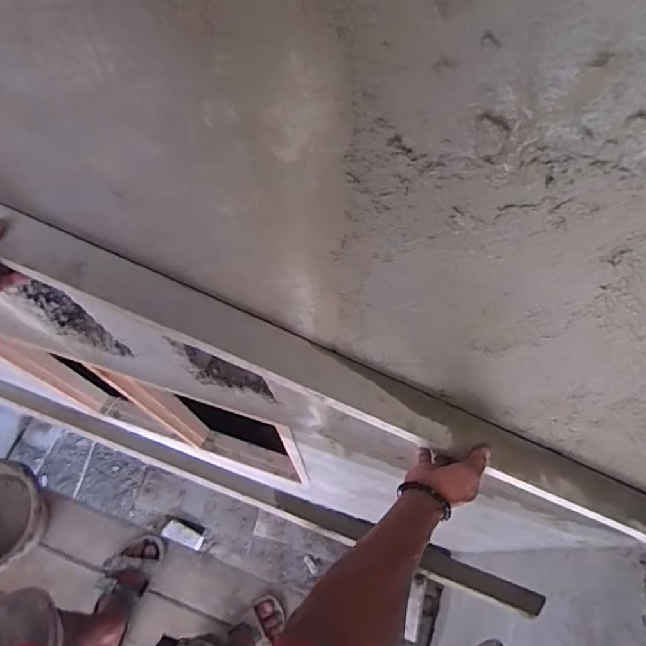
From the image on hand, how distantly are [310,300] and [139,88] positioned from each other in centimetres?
26.1

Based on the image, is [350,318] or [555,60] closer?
[555,60]

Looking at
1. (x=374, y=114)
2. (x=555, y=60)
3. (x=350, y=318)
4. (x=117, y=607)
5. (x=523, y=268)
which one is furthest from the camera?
(x=117, y=607)

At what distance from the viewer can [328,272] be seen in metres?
0.458

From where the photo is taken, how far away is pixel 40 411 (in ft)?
5.136

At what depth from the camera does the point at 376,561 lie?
50.1cm

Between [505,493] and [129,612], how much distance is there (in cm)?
91.3

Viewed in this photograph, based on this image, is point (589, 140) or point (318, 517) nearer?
point (589, 140)

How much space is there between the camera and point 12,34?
31.3 centimetres

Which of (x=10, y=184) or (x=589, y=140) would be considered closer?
(x=589, y=140)

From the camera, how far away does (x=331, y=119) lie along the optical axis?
28.9 cm

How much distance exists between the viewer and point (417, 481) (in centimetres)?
61.7

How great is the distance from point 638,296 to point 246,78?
288 mm

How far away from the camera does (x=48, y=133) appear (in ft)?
1.323

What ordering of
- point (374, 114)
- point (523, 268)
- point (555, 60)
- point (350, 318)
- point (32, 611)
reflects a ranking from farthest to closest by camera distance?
point (32, 611) → point (350, 318) → point (523, 268) → point (374, 114) → point (555, 60)

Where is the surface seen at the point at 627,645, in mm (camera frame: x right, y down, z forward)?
(625, 661, 1066)

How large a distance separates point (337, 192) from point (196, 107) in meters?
0.105

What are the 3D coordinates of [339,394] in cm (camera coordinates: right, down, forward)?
(2.1, 8.8, 63.6)

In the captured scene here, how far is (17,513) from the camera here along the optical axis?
1322 millimetres

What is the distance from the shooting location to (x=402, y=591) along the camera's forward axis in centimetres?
46.9

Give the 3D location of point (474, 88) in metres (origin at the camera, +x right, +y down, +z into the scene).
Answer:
(0.071, -0.110, 0.236)

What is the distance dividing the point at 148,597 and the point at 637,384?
1229mm

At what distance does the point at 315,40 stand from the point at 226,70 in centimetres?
6.2
